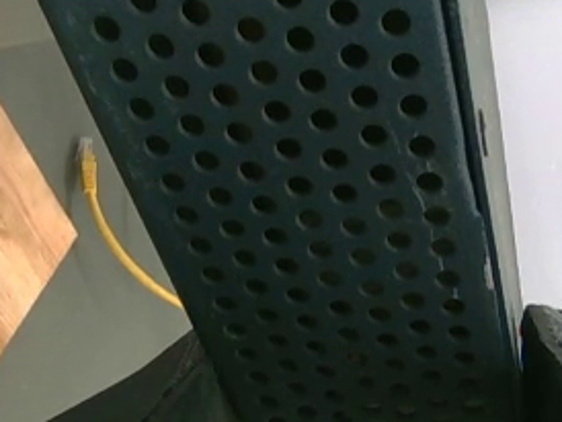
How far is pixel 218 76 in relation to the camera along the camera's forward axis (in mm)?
89

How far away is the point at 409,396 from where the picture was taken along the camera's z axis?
0.12 metres

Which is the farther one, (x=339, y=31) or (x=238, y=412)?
(x=238, y=412)

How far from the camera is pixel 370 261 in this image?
10.2 cm

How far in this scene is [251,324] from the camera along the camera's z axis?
4.39 inches

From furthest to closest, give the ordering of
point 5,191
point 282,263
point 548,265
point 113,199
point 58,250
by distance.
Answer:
point 548,265
point 113,199
point 58,250
point 5,191
point 282,263

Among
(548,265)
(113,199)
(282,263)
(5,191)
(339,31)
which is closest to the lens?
(339,31)

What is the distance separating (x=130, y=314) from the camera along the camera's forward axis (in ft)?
2.02

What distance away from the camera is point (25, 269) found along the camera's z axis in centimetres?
49.8

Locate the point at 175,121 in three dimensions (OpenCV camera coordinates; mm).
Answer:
(-12, -10, 94)

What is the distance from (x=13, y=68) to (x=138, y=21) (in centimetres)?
47.4

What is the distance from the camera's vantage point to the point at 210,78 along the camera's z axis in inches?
3.54

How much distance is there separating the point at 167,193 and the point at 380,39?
0.03 metres

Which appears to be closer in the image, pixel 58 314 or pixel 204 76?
pixel 204 76

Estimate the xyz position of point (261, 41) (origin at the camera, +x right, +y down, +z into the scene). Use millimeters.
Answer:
(-2, -18, 86)

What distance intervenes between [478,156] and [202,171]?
0.03 meters

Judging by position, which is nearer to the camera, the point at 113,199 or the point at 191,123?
the point at 191,123

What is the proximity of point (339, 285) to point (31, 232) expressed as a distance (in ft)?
1.42

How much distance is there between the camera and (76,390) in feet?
1.77

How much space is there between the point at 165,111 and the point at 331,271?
1.17 inches

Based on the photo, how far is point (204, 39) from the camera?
8.7 cm

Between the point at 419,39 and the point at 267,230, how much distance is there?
0.03 meters

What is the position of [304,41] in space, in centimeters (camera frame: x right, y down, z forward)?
(0.3, -1.8, 8.6)
